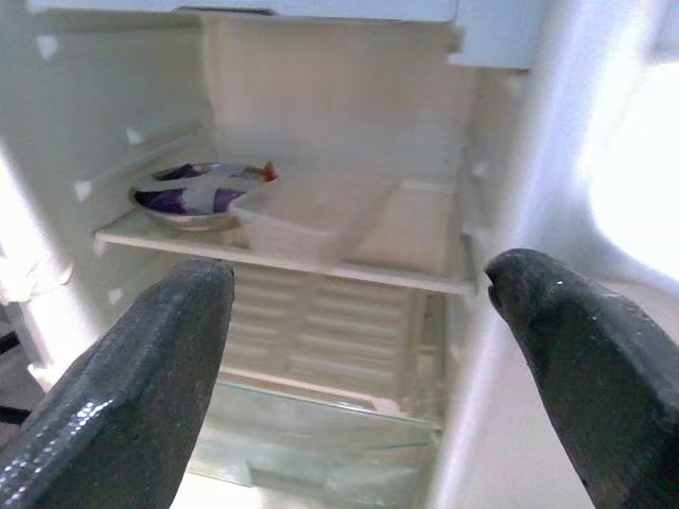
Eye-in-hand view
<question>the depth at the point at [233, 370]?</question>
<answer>48.4 cm</answer>
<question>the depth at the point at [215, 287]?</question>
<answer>8.8 cm</answer>
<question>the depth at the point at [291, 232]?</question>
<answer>37.8 cm</answer>
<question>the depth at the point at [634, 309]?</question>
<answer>7.0 cm</answer>
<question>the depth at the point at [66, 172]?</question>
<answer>39.3 cm</answer>
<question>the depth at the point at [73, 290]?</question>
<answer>42.1 cm</answer>
